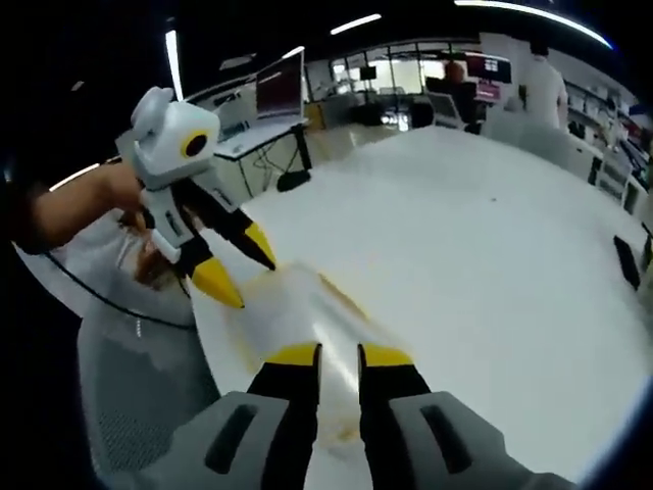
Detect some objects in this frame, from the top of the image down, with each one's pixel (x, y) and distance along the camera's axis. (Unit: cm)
- computer monitor: [366, 72]; 339.7 cm
- computer monitor: [279, 86]; 57.0 cm
- office chair: [446, 113]; 169.6 cm
- white desk: [262, 132]; 60.2 cm
- clear plastic bag: [291, 304]; 28.1 cm

